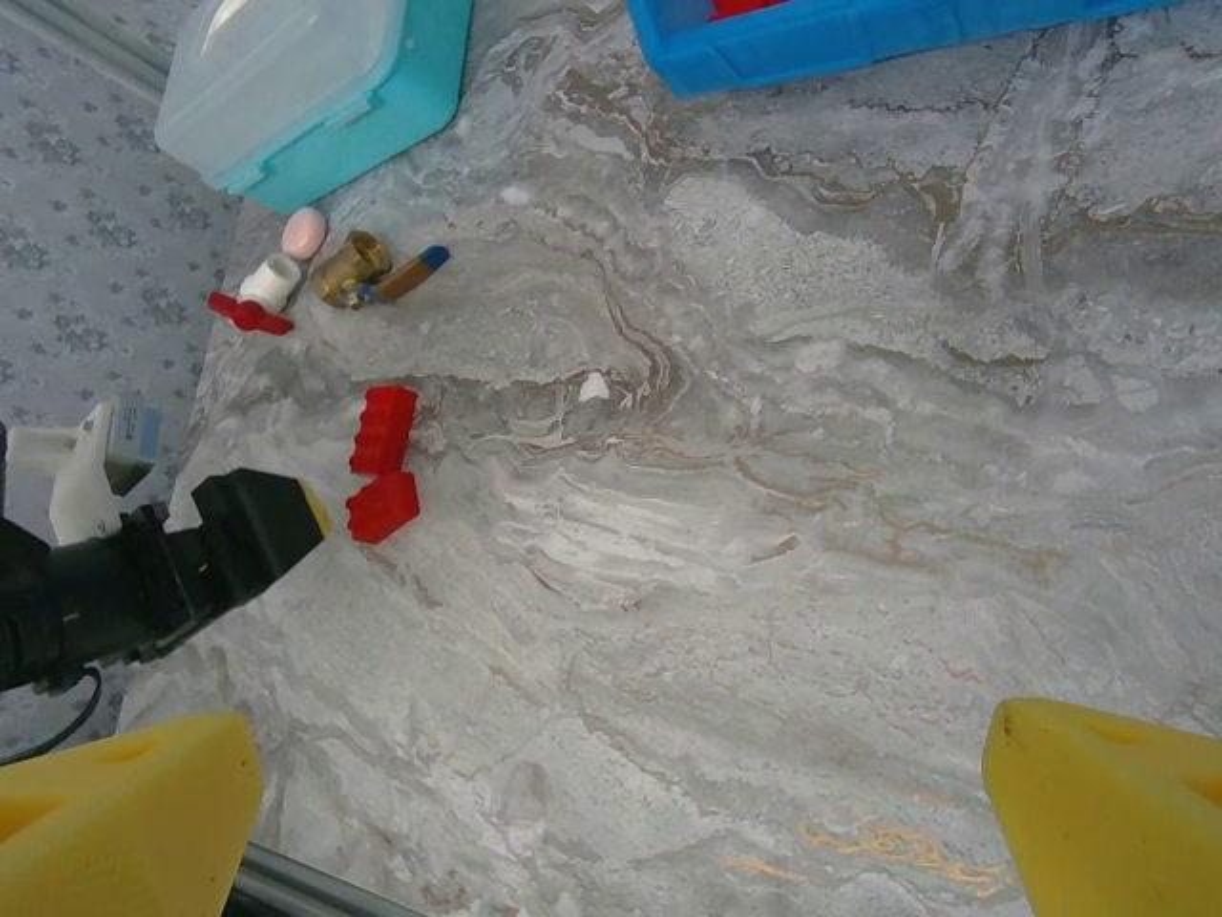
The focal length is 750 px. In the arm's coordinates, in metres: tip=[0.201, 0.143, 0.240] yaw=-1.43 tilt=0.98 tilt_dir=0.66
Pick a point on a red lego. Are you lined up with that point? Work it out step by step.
Red lego: at (384, 507)
Spot straight below the gripper: (1005, 736)
Offset right in the picture ~ -0.339 m
Offset up in the picture ~ 0.149 m
Picture right, in the arm's axes = (cos(yaw), sin(yaw)) = (cos(-1.43), sin(-1.43)) = (0.140, -0.990)
Picture up, in the arm's axes = (-sin(yaw), cos(yaw)) = (0.990, 0.140)
Move = offset right * picture right + offset up * picture up = -0.339 * (0.140, -0.990) + 0.149 * (0.990, 0.140) = (0.100, 0.356) m
Goal = tip + move = (0.201, 0.143) + (0.100, 0.356) = (0.301, 0.499) m
Length of the move = sqrt(0.100**2 + 0.356**2) = 0.370 m
Lined up (within 0.02 m)? 0.370 >= 0.02, so no
